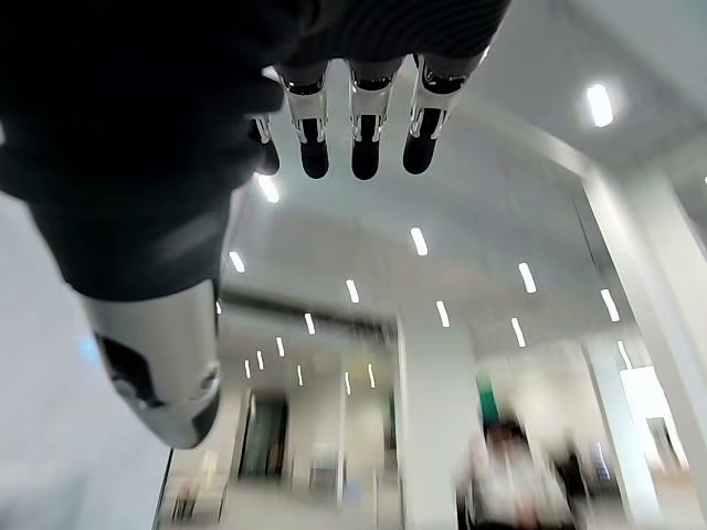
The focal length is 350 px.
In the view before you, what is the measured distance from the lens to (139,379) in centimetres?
7.1

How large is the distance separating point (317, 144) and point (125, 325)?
0.093m

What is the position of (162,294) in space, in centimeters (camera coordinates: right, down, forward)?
(-3.0, 0.2, 6.0)

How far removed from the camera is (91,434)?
0.530m

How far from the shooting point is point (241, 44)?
0.044 meters

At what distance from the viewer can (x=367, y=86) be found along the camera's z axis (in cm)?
10.4

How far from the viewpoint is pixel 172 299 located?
6.2 cm

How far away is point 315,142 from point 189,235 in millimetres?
85

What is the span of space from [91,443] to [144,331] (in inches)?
24.27

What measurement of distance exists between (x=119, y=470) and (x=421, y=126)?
642 mm

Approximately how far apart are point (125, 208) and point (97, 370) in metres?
0.652

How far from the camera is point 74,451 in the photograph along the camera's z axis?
1.676ft

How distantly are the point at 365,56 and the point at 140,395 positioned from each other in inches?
3.19

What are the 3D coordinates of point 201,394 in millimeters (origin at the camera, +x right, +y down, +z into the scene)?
(-32, 27, 82)

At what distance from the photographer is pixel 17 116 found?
1.62 inches

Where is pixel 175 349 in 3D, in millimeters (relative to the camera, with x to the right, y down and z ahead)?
(-32, 13, 69)

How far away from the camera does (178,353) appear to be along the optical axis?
7.0 centimetres

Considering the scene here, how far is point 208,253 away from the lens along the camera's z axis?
0.061m
